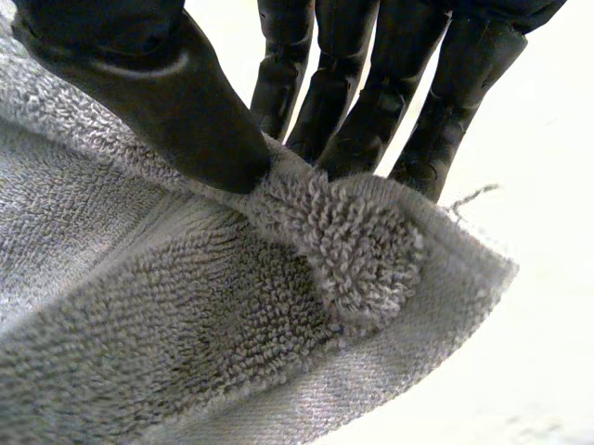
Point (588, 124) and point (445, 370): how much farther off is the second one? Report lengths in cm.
9.2 cm
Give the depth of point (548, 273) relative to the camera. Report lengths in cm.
55.3 cm
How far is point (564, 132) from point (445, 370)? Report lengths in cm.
42.1 cm
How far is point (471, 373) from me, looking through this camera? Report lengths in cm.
60.4 cm
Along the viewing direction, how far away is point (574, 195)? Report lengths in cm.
53.7 cm
